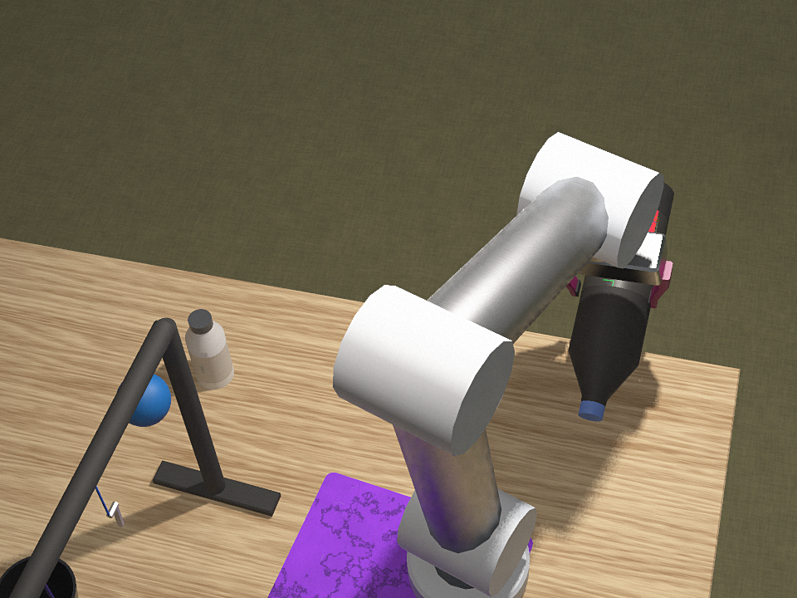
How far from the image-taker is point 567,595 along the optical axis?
5.299 ft

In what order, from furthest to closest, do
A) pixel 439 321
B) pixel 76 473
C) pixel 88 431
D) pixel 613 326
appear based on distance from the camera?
pixel 88 431 > pixel 613 326 > pixel 76 473 > pixel 439 321

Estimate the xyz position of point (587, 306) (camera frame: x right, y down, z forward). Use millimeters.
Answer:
(232, 9, 1699)

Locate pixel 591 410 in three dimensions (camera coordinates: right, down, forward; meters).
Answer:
(0.233, 0.135, 1.668)

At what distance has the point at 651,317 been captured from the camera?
2.696 metres

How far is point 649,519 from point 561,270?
473mm

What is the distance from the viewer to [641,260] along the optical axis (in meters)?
1.558

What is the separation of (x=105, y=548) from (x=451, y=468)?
583mm

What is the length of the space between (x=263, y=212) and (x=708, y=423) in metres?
1.388

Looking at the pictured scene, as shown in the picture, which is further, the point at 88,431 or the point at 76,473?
the point at 88,431

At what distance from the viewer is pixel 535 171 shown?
1444mm

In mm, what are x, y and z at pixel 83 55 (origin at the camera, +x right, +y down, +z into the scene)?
(-734, -568, 3223)

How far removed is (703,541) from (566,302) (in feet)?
3.665

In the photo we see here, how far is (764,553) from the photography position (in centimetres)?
238.8

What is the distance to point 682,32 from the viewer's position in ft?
10.384

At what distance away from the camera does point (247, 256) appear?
2.839m

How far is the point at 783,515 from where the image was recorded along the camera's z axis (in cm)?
242.9

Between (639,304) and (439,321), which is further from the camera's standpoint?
(639,304)

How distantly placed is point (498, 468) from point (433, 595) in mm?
207

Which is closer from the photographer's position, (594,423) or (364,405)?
(364,405)

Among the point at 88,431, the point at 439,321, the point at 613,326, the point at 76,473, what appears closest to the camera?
the point at 439,321

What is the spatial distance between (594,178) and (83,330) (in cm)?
79.6

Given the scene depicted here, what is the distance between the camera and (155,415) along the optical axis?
1.415 meters
